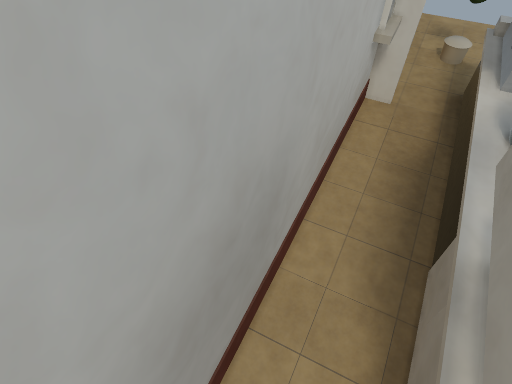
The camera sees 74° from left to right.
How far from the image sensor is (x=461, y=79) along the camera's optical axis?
18.026 ft

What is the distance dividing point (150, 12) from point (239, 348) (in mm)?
2699

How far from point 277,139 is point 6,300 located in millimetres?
1476

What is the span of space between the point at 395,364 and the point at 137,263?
2556mm

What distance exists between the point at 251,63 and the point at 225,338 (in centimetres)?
189.6

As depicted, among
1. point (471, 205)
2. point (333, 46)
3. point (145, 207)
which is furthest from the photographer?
point (471, 205)

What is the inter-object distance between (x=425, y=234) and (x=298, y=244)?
4.412 ft

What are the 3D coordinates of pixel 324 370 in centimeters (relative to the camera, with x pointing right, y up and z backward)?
(54.9, -143.1, -272.3)

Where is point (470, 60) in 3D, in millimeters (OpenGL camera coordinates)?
(3717, 2279, -5885)

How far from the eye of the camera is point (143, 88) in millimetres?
803

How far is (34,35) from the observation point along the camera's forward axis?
1.771 feet

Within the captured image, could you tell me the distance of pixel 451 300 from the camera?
214.5 cm

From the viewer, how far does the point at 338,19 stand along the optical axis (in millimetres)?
2225

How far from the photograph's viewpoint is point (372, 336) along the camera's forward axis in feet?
9.487

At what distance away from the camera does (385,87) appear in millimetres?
4924

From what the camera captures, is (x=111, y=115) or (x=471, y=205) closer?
(x=111, y=115)

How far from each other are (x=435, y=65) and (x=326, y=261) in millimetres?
4419

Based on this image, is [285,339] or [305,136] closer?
[305,136]

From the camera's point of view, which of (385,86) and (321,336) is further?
(385,86)

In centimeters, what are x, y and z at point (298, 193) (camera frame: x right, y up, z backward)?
(37.9, -1.3, -303.1)

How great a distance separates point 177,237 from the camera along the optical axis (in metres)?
1.217

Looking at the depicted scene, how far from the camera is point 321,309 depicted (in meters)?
3.047

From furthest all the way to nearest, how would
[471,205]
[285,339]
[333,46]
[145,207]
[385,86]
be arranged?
[385,86], [285,339], [471,205], [333,46], [145,207]
